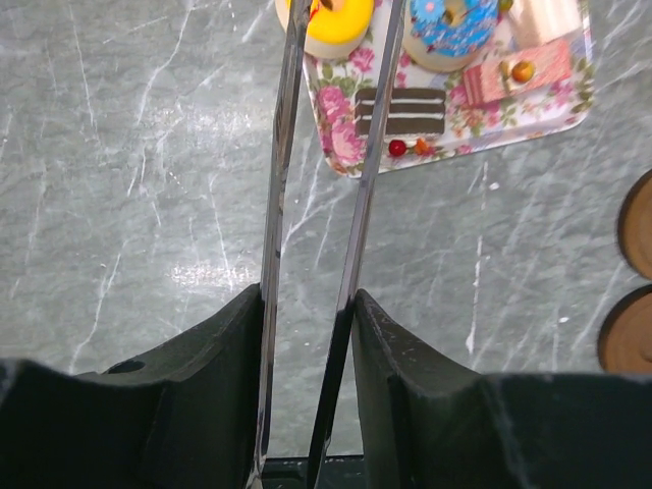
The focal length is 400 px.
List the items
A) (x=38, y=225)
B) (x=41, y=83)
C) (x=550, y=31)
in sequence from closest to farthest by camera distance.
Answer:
1. (x=550, y=31)
2. (x=41, y=83)
3. (x=38, y=225)

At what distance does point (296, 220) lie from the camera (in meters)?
0.330

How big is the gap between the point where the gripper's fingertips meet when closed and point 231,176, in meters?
0.198

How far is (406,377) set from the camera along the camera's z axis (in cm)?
6.9

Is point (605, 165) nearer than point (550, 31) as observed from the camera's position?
No

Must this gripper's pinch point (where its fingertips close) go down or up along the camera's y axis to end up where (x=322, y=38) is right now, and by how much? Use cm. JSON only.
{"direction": "up", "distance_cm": 15.7}

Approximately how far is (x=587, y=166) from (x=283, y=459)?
37.8 centimetres

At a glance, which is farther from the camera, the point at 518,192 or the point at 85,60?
the point at 518,192

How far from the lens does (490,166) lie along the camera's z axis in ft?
1.075

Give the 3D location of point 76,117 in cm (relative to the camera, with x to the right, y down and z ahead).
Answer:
(-19.1, -10.0, 30.4)

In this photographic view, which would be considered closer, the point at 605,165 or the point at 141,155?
the point at 141,155

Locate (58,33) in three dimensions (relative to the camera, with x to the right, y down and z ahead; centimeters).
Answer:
(-19.6, -15.8, 29.1)

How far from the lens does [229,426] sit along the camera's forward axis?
0.094 meters

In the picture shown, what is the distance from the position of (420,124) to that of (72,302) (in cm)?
31.7

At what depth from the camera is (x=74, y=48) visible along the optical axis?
29.4 centimetres

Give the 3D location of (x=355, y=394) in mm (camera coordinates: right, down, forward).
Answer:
(28, 136, 367)

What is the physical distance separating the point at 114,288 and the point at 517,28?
1.240 ft

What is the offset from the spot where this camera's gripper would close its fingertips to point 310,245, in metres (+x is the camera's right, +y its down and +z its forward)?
(-0.006, -0.019, 0.185)

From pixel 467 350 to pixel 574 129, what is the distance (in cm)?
20.9

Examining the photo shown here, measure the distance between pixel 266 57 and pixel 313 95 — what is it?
0.049 metres

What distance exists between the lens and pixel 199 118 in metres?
0.309

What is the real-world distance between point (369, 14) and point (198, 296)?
0.254 meters

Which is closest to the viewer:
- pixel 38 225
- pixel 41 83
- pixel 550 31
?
pixel 550 31

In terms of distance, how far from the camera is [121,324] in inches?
13.44

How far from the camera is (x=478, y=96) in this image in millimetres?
289

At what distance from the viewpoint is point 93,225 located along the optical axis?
1.057 feet

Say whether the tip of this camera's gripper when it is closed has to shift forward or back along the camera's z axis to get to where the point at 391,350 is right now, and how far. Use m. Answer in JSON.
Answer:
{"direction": "back", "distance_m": 0.063}
